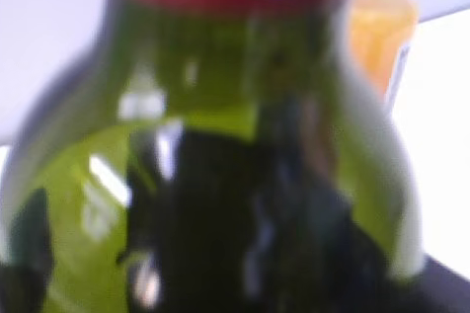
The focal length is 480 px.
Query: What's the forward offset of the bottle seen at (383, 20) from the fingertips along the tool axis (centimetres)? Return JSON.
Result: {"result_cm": 9.7}
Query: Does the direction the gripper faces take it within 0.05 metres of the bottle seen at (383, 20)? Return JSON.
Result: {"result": false}
